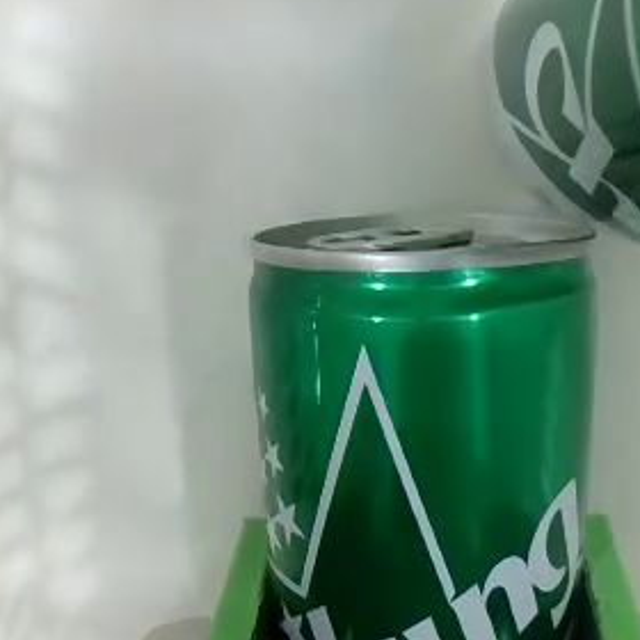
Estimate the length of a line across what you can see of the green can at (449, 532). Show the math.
Real size: about 4.4 cm
Opposite edges: (268, 532), (579, 532)
Size in the image = 579 - 268 = 311 px
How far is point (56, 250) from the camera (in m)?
0.150
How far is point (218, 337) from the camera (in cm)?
15.4
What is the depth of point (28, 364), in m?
0.155
